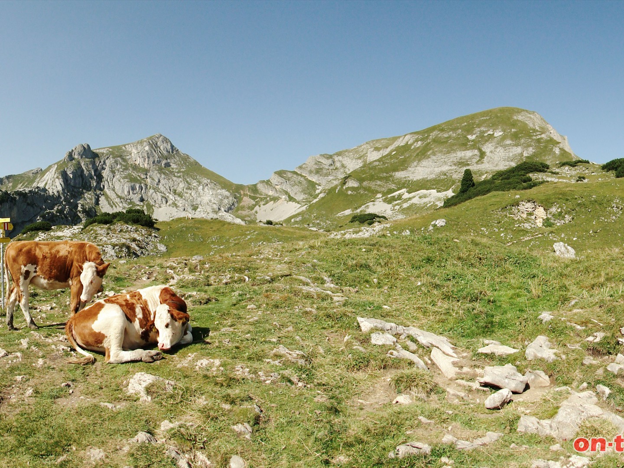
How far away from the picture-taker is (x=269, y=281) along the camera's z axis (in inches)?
596

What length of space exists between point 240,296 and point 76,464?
8.08m

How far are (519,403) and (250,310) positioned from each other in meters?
7.32

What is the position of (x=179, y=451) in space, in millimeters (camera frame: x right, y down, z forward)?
(-1874, 3080, 5618)

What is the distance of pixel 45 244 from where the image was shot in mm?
10206

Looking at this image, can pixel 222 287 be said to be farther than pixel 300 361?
Yes

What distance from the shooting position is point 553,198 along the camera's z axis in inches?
1423

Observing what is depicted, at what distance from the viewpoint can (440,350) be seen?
944 cm

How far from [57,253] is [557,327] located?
12552mm

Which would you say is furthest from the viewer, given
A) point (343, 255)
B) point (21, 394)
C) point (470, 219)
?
point (470, 219)

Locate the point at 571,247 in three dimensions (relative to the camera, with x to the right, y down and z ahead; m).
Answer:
(19.10, 0.99, 29.80)

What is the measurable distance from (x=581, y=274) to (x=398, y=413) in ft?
39.3

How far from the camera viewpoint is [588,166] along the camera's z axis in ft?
192

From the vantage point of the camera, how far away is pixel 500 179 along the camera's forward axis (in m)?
52.8

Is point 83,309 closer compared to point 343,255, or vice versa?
point 83,309

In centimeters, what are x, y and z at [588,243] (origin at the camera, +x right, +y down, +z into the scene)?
(2049, 71, 3003)

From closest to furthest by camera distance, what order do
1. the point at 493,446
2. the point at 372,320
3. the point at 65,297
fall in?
the point at 493,446 → the point at 372,320 → the point at 65,297

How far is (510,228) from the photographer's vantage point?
111 feet

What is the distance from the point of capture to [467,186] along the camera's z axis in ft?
203

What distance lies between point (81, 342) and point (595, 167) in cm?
6678

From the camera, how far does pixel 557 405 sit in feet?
21.9

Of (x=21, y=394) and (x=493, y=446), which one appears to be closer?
(x=493, y=446)

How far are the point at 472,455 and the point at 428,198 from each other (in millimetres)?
77217
